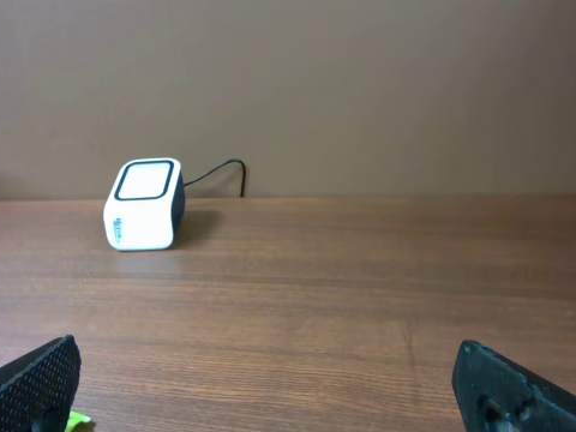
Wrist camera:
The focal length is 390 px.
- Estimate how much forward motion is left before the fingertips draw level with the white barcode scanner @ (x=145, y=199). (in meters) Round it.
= 0.39
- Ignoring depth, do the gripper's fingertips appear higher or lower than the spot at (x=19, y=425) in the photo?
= higher
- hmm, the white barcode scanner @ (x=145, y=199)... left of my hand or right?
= left
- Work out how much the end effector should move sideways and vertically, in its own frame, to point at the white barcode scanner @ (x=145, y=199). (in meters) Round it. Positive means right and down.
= -0.16, 0.12
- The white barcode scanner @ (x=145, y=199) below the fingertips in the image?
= no
